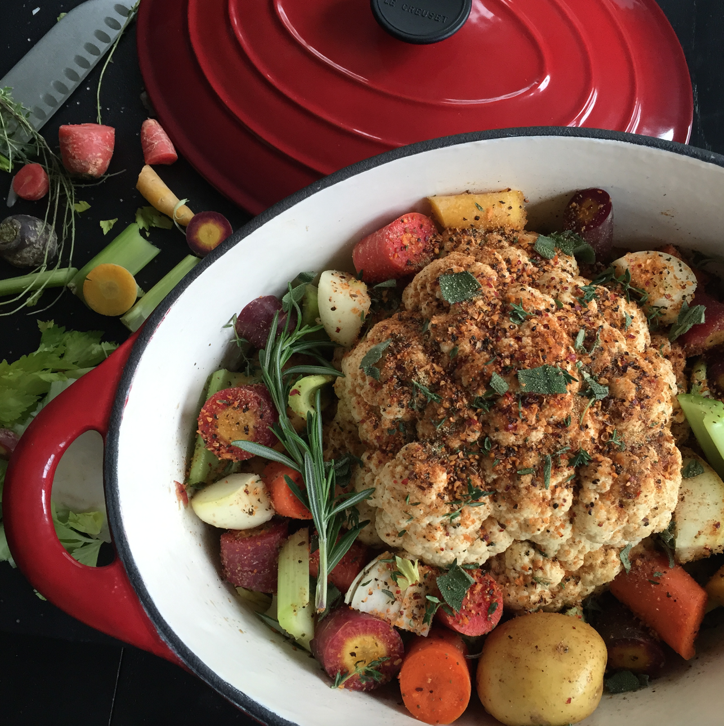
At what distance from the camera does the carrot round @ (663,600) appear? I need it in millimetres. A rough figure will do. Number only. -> 446
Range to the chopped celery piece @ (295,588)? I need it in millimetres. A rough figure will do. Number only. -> 446
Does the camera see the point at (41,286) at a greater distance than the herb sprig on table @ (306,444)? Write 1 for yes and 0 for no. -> 1
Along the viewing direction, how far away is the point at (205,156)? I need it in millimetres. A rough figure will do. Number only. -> 528
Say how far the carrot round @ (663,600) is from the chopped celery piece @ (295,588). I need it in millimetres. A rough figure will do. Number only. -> 172
